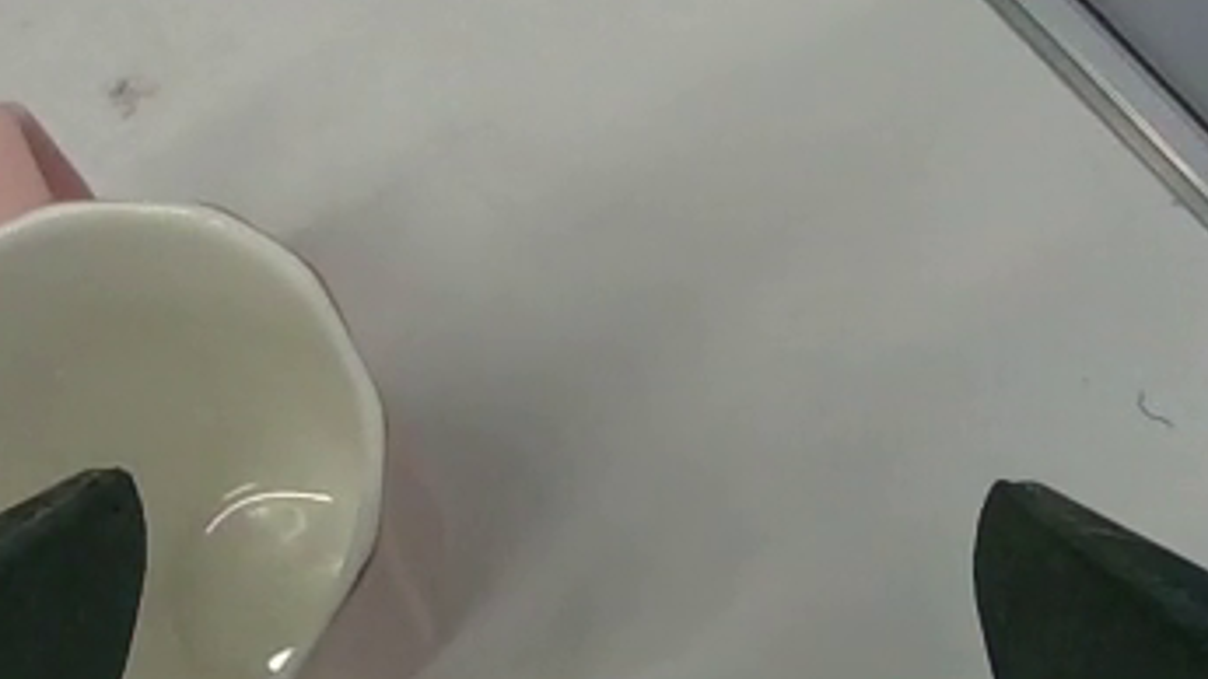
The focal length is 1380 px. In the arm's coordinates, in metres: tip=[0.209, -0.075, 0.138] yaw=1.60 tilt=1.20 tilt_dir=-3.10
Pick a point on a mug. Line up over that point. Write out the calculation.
Mug: at (159, 341)
Where the gripper would land: (592, 648)
Error right in the picture ≈ -0.065 m
Error up in the picture ≈ 0.038 m
Picture right, in the arm's axes = (cos(yaw), sin(yaw)) = (cos(1.60), sin(1.60)) = (-0.029, 1.000)
Picture up, in the arm's axes = (-sin(yaw), cos(yaw)) = (-1.000, -0.029)
Move = error right * picture right + error up * picture up = -0.065 * (-0.029, 1.000) + 0.038 * (-1.000, -0.029) = (-0.036, -0.066) m
Goal = tip + move = (0.209, -0.075) + (-0.036, -0.066) = (0.173, -0.141) m
Distance to move = sqrt((-0.036)^2 + (-0.066)^2) = 0.075 m
Lined up before the move (within 0.02 m)? 0.075 >= 0.02, so no
